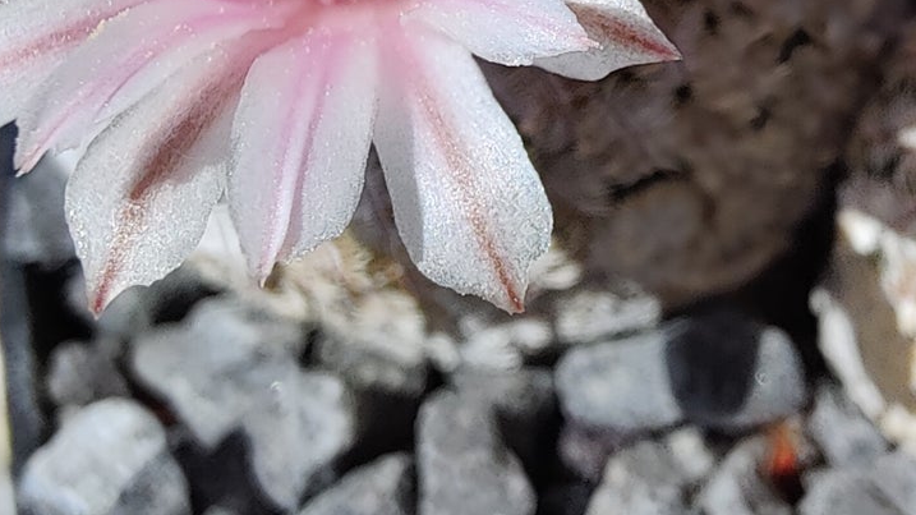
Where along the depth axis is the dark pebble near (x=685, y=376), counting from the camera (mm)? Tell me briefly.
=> Close to 123 mm.
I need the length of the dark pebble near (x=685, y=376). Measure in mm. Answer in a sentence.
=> I make the dark pebble near (x=685, y=376) about 10 mm.
